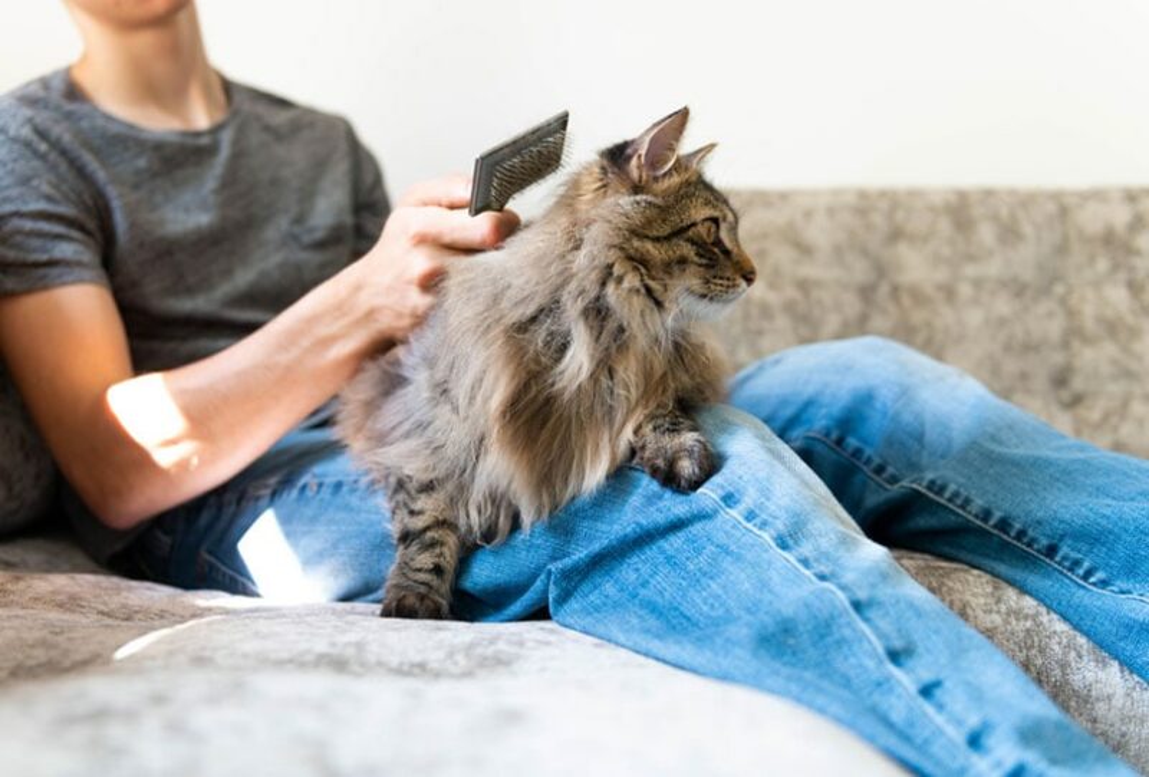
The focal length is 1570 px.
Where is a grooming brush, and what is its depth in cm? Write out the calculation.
Location: (517, 164)
Edge pixels: (471, 203), (569, 117)
Size in pixels = sqrt((569 - 471)^2 + (203 - 117)^2) = 130 px
Physical size: about 9.2 cm
Distance = focal length * physical size / size in pixels = 1570 * 9.2 / 130 = 111.1 cm
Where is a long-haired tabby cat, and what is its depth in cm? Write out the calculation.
Location: (555, 362)
Edge pixels: (382, 612), (710, 147)
Size in pixels = sqrt((710 - 382)^2 + (612 - 147)^2) = 569 px
Physical size: about 41.2 cm
Distance = focal length * physical size / size in pixels = 1570 * 41.2 / 569 = 113.7 cm
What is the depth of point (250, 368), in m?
1.23
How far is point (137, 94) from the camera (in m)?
1.39
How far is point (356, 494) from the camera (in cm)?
123.6
